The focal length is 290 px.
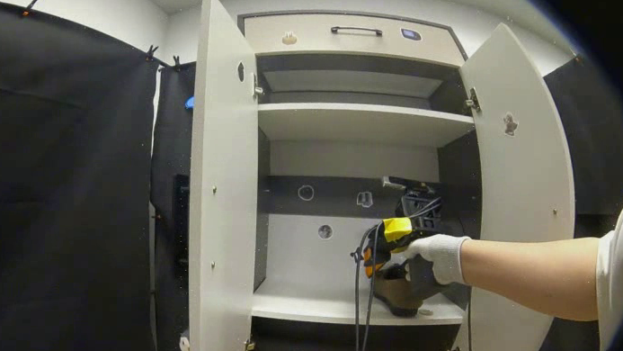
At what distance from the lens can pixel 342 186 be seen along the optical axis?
768 millimetres

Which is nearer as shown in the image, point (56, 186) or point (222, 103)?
point (222, 103)

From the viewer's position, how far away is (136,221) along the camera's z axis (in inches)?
32.38

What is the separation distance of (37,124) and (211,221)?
655 mm

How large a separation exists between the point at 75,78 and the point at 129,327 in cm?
98.5

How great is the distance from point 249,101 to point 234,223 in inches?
10.65

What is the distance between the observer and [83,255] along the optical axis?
59.2 cm

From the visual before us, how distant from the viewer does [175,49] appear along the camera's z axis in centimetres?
134.8

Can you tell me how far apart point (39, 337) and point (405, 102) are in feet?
4.30

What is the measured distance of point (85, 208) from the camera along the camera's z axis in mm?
633

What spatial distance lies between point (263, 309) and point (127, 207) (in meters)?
0.63

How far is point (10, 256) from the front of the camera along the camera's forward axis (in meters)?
0.37

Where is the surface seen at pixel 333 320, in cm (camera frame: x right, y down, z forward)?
(5.6, 28.5, 45.5)

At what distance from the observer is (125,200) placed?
78.8 centimetres

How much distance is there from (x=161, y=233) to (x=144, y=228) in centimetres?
6.7

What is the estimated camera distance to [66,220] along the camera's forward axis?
56.2 centimetres

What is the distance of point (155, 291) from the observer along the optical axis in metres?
0.83

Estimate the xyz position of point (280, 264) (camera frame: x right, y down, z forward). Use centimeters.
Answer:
(-7.7, 26.3, 72.2)

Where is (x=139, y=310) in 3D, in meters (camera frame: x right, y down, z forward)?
(-0.585, 0.532, 0.764)

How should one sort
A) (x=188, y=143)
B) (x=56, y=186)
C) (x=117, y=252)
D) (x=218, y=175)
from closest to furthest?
1. (x=218, y=175)
2. (x=56, y=186)
3. (x=117, y=252)
4. (x=188, y=143)

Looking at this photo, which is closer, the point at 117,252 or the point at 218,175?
the point at 218,175

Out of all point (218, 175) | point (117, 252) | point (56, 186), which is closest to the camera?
point (218, 175)

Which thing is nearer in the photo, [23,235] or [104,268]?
[23,235]
